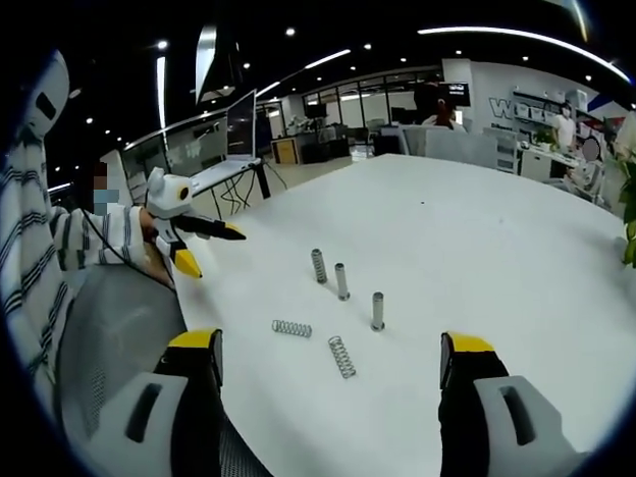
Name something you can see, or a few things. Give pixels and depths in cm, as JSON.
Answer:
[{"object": "springs", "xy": [290, 328], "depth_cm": 26.6}]

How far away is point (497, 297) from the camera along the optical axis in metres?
0.223

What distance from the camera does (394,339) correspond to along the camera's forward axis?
22.3 centimetres

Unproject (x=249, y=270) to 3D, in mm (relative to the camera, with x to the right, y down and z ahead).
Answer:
(-133, 61, 399)

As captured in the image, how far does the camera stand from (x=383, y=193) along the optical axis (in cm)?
62.0

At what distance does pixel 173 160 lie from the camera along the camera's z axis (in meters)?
4.702

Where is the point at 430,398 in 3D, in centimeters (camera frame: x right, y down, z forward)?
(11.0, 15.9, 14.9)

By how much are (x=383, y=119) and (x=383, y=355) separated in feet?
20.254

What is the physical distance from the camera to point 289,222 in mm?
550

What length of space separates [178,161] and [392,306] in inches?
251.09

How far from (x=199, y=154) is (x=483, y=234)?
6.338 m

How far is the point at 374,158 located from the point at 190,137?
590.6 cm

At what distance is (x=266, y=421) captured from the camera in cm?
15.9

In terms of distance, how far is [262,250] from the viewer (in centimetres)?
45.8

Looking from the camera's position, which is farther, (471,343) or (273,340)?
(273,340)

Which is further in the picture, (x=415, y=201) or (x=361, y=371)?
(x=415, y=201)

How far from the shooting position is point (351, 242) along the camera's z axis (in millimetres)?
422

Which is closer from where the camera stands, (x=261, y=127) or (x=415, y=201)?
(x=415, y=201)
